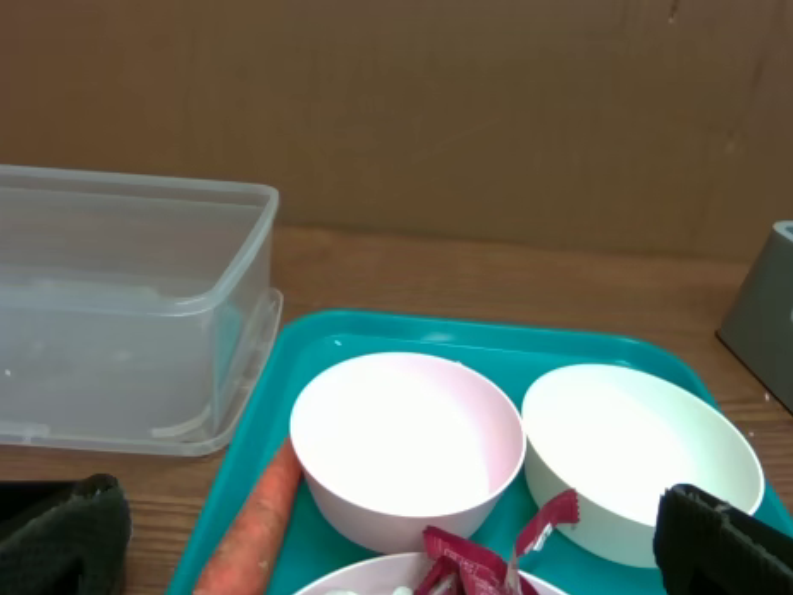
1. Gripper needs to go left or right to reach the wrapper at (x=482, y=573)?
It's right for the wrapper at (x=482, y=573).
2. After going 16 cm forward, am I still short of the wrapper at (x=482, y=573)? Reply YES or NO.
NO
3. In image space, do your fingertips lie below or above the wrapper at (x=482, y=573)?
In the image, the fingertips are above the wrapper at (x=482, y=573).
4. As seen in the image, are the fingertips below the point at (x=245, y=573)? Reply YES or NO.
NO.
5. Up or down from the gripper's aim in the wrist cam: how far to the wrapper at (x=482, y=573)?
Target offset 12.3 cm down.
